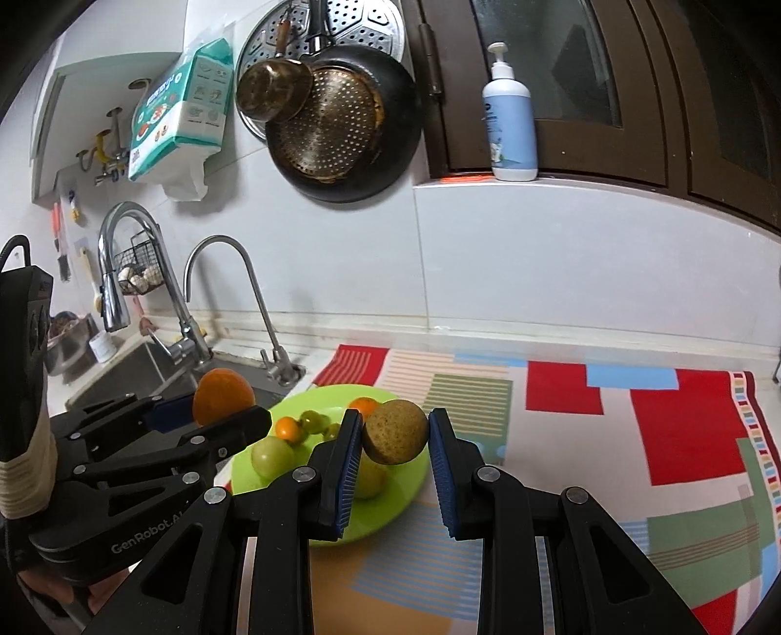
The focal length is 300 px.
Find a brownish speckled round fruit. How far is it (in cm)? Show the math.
Pixel: (397, 428)
Edge pixels: (395, 399), (395, 464)
Apparent size = 464 − 399 = 65 px
Physical size ≈ 2.5 cm
Distance from the camera = focal length × physical size ÷ apparent size = 300 × 2.5 ÷ 65 = 11.5 cm
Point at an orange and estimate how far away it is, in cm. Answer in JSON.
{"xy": [223, 393], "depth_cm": 14.1}
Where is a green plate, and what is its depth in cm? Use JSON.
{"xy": [370, 514], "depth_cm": 23.0}
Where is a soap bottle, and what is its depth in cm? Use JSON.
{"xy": [505, 97], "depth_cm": 24.7}
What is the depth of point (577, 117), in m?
0.27
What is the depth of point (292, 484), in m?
0.07
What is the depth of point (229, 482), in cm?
26.9
